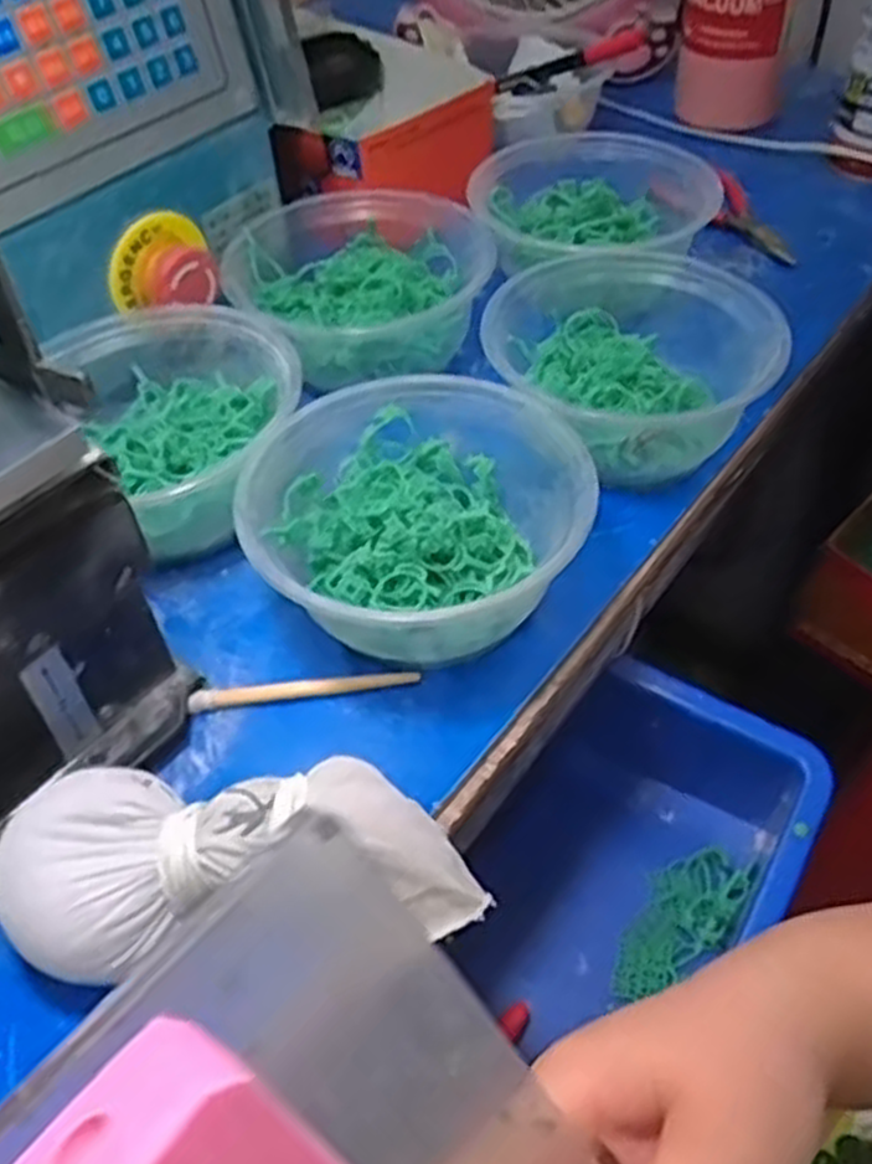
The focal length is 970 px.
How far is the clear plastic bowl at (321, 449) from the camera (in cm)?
40.0
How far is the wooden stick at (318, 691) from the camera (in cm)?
38.1
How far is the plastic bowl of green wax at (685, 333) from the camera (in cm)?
46.3
